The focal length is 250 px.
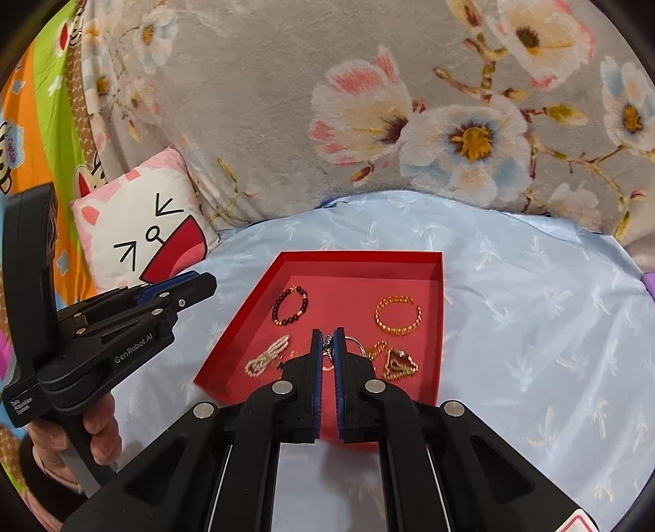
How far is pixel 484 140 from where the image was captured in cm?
27.6

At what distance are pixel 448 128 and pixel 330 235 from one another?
26.4 centimetres

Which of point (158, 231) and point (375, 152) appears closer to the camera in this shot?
point (375, 152)

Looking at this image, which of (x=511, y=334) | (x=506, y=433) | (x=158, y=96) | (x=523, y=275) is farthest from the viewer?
(x=158, y=96)

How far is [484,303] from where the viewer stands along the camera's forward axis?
276 millimetres

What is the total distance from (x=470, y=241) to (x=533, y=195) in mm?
164

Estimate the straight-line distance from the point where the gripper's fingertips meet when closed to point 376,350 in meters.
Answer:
0.163

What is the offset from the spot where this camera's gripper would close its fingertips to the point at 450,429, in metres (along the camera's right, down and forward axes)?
(0.034, 0.008, -0.072)

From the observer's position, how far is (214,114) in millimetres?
384

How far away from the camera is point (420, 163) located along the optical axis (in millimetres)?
357

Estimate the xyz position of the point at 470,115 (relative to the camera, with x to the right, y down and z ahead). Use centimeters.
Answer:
(19.3, -21.9, 25.7)

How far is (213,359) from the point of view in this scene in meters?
0.264

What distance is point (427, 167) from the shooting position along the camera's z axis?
0.359 metres

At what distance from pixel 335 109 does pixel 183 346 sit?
1.440 ft

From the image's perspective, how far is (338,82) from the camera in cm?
28.7

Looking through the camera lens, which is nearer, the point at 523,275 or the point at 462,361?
the point at 462,361

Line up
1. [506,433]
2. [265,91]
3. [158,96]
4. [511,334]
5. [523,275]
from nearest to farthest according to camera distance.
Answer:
[506,433] → [511,334] → [523,275] → [265,91] → [158,96]

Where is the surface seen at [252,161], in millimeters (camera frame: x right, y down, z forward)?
(-154, -228, 455)

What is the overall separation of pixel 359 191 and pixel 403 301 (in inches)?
9.07

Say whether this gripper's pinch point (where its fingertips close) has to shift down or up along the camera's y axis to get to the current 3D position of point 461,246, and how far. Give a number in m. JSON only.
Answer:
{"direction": "up", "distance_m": 0.077}

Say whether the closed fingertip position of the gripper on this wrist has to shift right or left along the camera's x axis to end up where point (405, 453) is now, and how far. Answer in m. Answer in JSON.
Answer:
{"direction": "right", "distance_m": 0.018}

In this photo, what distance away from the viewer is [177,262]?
0.504 metres

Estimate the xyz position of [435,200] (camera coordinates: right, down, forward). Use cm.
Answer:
(17.3, -12.1, 37.6)

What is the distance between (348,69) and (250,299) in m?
0.349

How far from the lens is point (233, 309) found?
39.4 cm

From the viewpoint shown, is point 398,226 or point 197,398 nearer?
point 197,398

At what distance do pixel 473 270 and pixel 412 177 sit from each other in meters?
0.185
